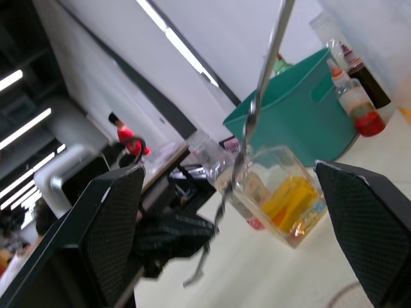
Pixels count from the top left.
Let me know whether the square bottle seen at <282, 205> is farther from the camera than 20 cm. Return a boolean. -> True
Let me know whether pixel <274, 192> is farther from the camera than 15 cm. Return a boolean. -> True
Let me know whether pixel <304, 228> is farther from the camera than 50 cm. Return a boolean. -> False
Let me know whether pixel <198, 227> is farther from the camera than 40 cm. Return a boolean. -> False
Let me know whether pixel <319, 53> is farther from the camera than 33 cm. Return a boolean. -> True
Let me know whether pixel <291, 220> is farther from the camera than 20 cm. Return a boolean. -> True
